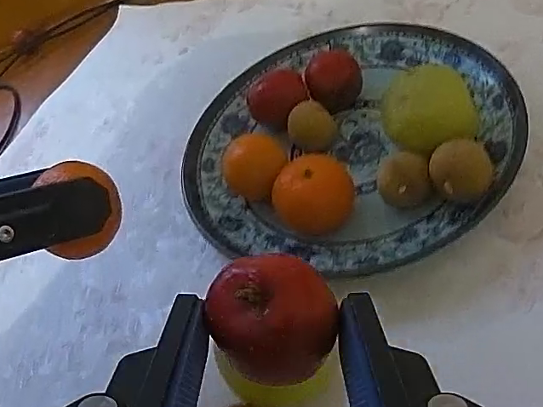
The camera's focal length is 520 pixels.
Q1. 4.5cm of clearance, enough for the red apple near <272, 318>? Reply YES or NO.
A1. YES

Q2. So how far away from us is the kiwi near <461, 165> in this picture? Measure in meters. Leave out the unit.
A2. 0.204

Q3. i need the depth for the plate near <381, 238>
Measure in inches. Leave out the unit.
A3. 8.7

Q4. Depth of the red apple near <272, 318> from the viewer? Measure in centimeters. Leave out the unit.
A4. 10.6

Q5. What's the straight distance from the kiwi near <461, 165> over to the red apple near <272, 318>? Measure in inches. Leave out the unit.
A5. 5.1

